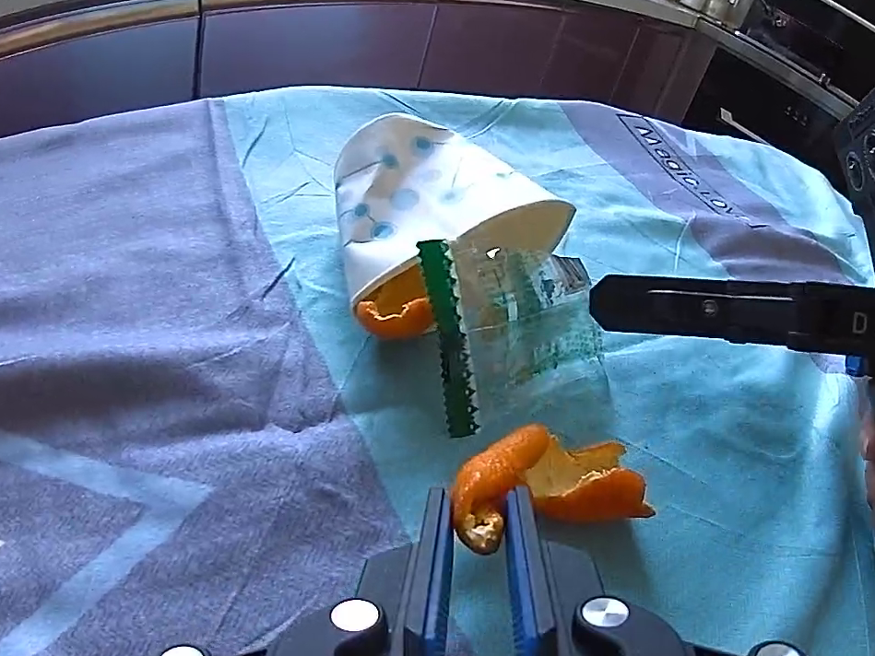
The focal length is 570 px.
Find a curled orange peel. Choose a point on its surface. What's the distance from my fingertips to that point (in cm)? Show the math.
Where the fingertips would meet: pixel (475, 508), depth ≈ 13.1 cm
Curled orange peel: pixel (586, 485), depth ≈ 14.3 cm
Ahead = object depth - fingertip depth = 14.3 - 13.1 = 1.2 cm
Right of the fingertips ≈ 2.9 cm
Down from the fingertips ≈ -0.3 cm
Total distance = sqrt(ahead^2 + right^2 + down^2) = sqrt(1.2^2 + 2.9^2 + (-0.3)^2) = 3.2 cm
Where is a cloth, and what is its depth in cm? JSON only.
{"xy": [64, 409], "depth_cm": 14.0}
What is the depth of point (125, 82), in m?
0.407
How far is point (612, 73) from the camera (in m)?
1.142
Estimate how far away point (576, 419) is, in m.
0.203
